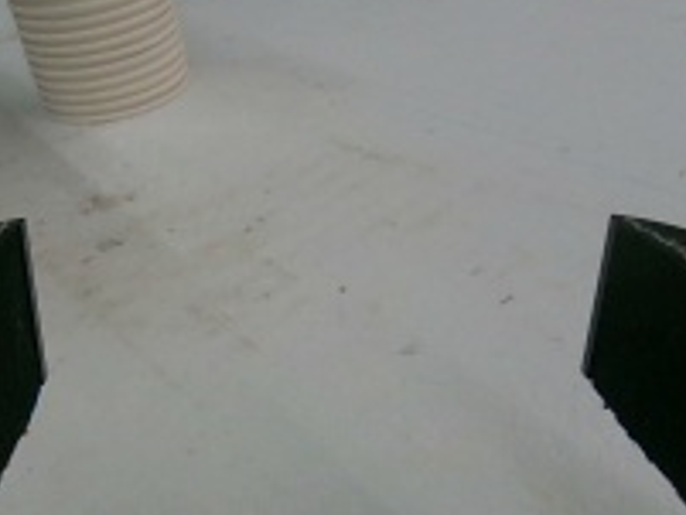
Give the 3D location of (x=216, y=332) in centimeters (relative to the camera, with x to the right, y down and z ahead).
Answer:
(-3.4, 2.0, 19.7)

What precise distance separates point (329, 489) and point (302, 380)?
34mm

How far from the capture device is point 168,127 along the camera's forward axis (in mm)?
315

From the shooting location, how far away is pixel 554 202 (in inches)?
9.40

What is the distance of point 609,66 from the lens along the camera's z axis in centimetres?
32.4

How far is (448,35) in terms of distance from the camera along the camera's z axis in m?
0.376

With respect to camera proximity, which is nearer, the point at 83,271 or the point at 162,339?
the point at 162,339

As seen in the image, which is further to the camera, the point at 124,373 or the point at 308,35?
the point at 308,35

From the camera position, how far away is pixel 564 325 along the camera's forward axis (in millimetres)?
191

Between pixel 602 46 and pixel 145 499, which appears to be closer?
pixel 145 499

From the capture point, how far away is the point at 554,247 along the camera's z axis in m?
0.219

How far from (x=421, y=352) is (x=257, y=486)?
0.179 feet

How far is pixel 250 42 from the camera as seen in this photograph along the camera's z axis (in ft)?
1.304

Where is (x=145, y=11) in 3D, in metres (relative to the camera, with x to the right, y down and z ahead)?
(-0.085, -0.105, 0.316)

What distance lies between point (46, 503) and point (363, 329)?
88mm

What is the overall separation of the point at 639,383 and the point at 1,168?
0.271 m

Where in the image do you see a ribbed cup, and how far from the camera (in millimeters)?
[90,5], 300 millimeters

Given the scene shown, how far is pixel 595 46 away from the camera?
1.132 ft
